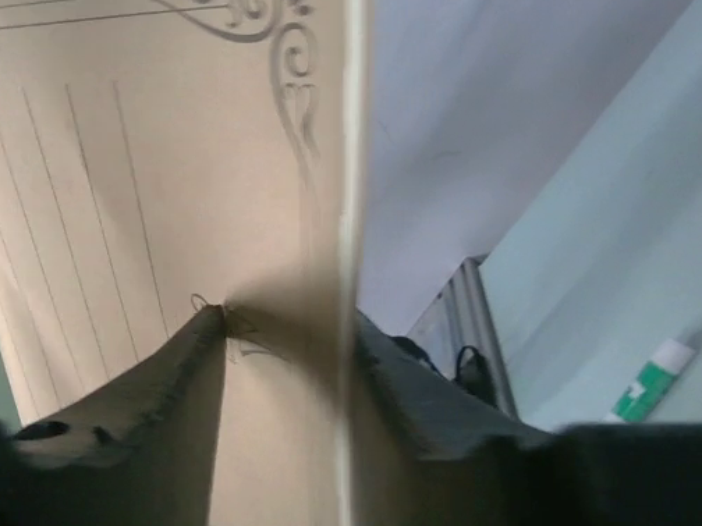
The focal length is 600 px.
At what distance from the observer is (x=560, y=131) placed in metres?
0.805

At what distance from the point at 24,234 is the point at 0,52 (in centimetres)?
5.2

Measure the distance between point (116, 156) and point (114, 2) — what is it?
3.5cm

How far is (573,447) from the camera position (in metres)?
0.041

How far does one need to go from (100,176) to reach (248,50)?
5.6 centimetres

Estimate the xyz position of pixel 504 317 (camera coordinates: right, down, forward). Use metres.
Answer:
(0.176, 0.064, 0.727)

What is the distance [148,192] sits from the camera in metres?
0.135

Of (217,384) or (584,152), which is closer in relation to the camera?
(217,384)

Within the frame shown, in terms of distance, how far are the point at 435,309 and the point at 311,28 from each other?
0.845m

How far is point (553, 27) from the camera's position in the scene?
742 millimetres

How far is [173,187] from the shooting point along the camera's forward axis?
13.2 cm

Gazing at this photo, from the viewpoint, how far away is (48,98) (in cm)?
13.9

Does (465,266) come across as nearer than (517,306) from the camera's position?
No

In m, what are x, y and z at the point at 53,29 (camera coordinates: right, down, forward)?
(-0.068, -0.054, 0.129)

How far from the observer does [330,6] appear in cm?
10.0

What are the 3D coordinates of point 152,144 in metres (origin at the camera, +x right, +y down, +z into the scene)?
(-0.045, -0.027, 0.130)

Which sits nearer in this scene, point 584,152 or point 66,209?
point 66,209

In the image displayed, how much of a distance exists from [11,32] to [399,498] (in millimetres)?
135

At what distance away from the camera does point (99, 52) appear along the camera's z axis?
0.126 m

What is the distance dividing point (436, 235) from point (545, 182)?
162 mm

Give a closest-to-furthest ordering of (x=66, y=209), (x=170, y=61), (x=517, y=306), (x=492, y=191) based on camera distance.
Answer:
(x=170, y=61) → (x=66, y=209) → (x=517, y=306) → (x=492, y=191)

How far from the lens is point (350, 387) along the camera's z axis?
0.401ft

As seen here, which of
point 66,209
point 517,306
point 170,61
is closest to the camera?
point 170,61
